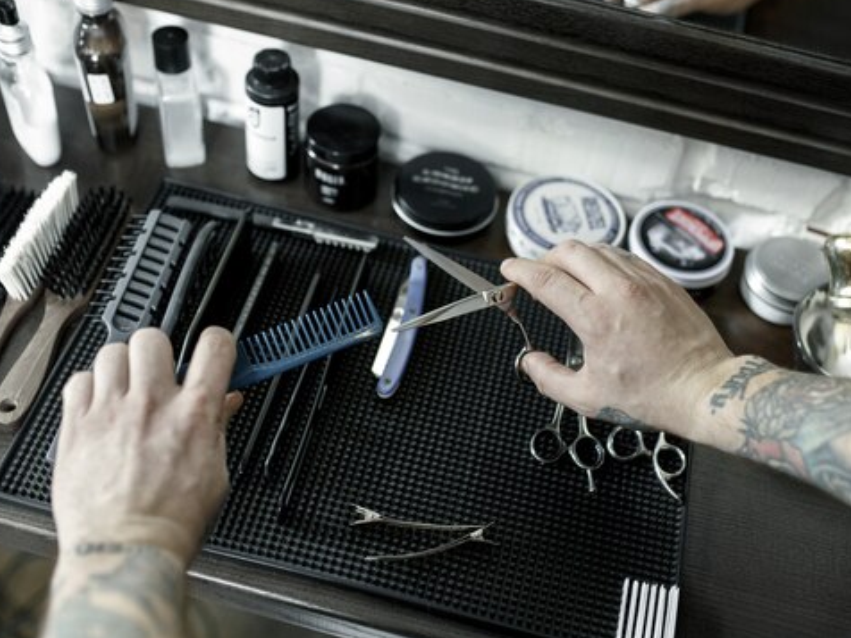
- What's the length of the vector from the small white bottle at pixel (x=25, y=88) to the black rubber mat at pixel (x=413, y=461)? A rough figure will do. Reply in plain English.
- Close to 41 centimetres.
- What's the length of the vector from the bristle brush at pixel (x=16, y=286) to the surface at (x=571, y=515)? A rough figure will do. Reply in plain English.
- Close to 42 centimetres.
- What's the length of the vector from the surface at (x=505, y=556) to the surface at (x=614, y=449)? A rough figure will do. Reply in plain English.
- Close to 12 centimetres.
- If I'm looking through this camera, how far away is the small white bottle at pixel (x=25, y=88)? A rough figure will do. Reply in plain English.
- Approximately 115 centimetres.
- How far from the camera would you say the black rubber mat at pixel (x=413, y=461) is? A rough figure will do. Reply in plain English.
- 106 centimetres.
